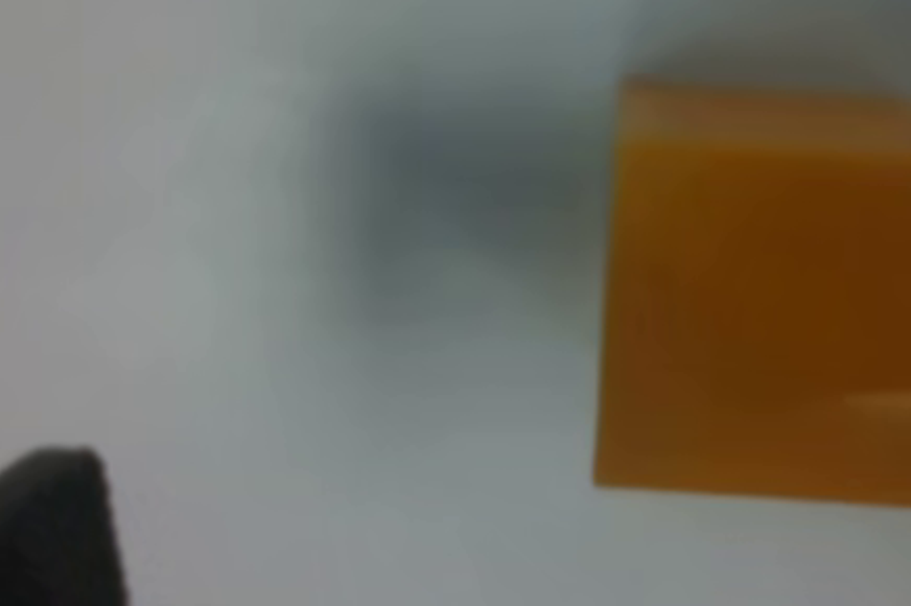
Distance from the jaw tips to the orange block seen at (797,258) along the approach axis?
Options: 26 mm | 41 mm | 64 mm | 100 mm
26 mm
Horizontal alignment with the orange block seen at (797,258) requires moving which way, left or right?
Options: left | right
right
